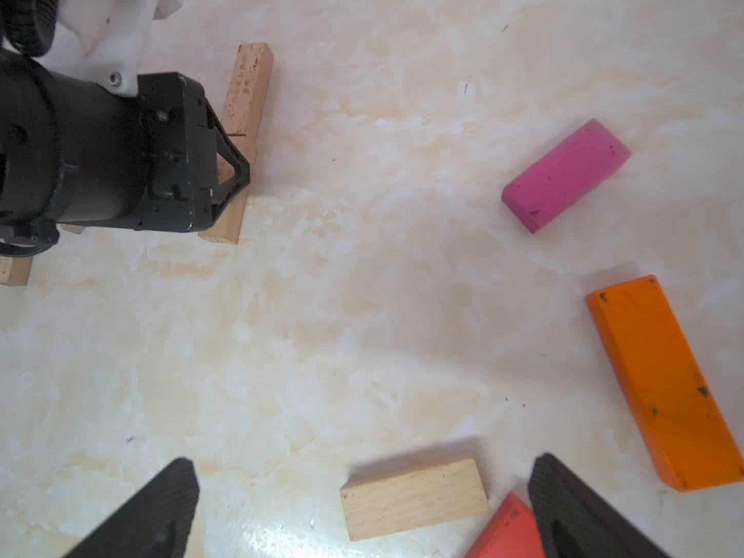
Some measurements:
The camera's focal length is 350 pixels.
Counting only the direction the gripper points, the red block located at column 503, row 547 is ahead of the jaw tips by 3.3cm.
For the TCP to aim directly at the red block located at column 503, row 547, the required in-plane correction is 7.0cm right and 9.4cm down.
Aiming the tool tip at the pale block located at column 415, row 497 without moving forward requires 3.0cm right and 8.8cm down.
To face the magenta block located at column 566, row 174 head-on, the hand should translate 11.5cm right and 5.1cm up.
The camera depth at the orange block located at column 665, row 381 is 16.2cm.
Moving straight along its axis, the tool tip reaches the level of the magenta block located at column 566, row 174 after 13.4cm.
In the gripper's forward direction, the gap from the tips to the pale block located at column 415, row 497 measures 5.2cm.
Taken left-right from the claw, the orange block located at column 665, row 381 is located 14.4cm right.
